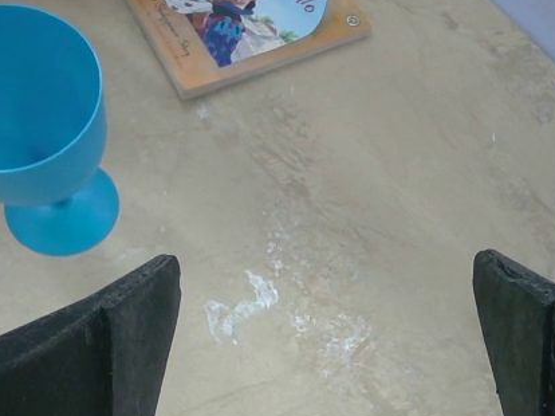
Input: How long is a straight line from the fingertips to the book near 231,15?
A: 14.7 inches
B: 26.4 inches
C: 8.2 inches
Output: A
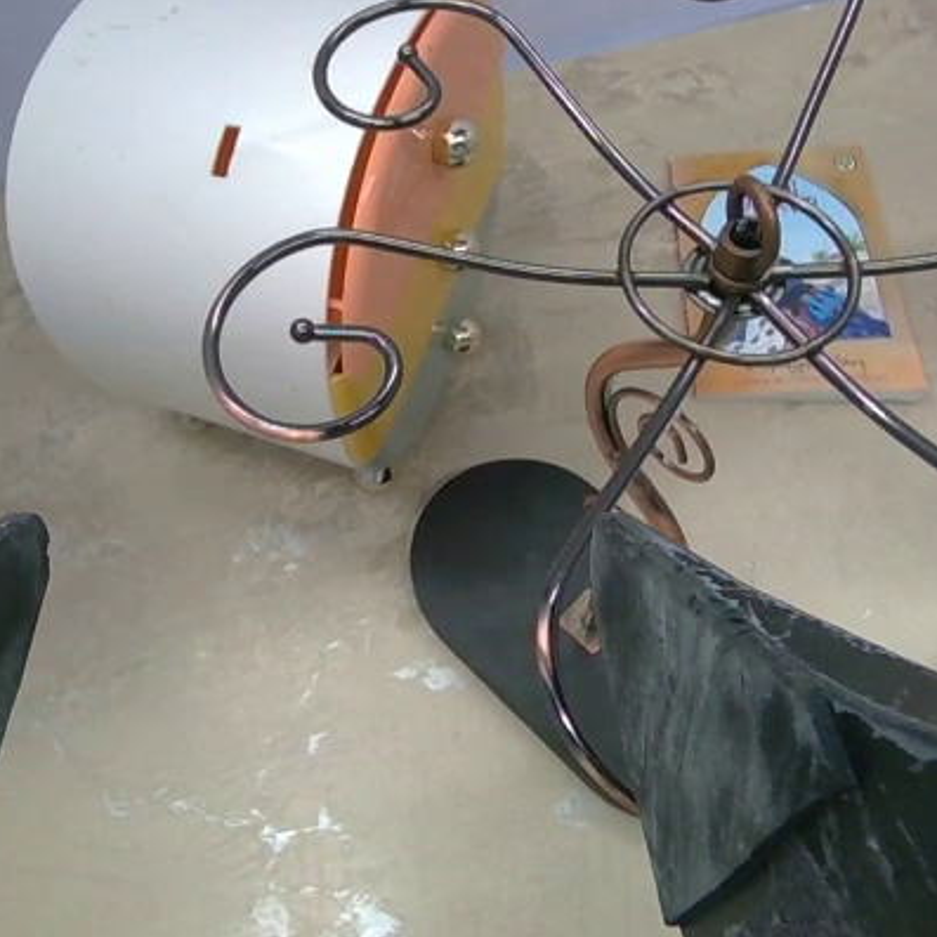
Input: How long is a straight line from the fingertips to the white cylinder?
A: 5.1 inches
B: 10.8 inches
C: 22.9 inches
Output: B
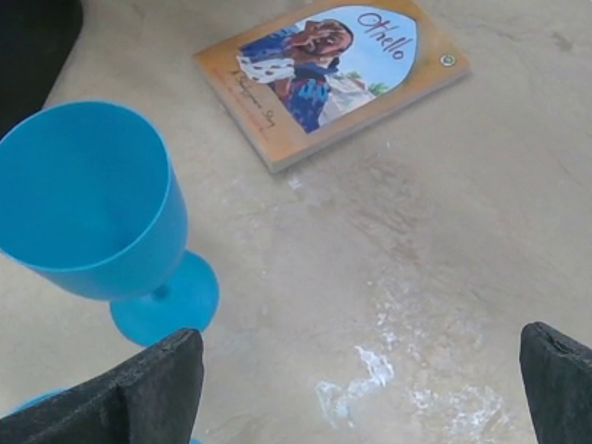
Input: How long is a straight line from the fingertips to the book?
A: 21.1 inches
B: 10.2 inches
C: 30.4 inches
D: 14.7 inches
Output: D
